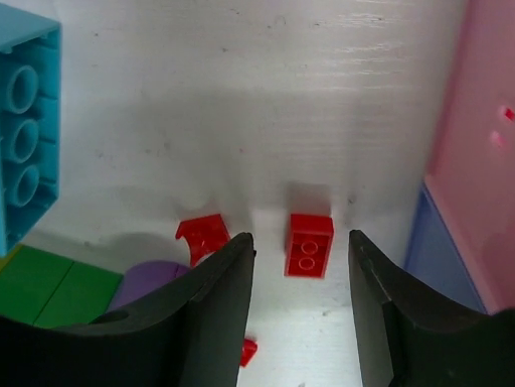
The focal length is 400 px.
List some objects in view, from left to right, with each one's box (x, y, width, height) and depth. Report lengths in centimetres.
green toy block: [34, 262, 88, 67], 15.2 cm
purple toy block: [108, 260, 81, 51], 15.5 cm
red plastic piece: [175, 214, 55, 53], 15.1 cm
small red toy brick: [285, 214, 49, 65], 14.9 cm
blue toy brick: [404, 186, 81, 126], 13.8 cm

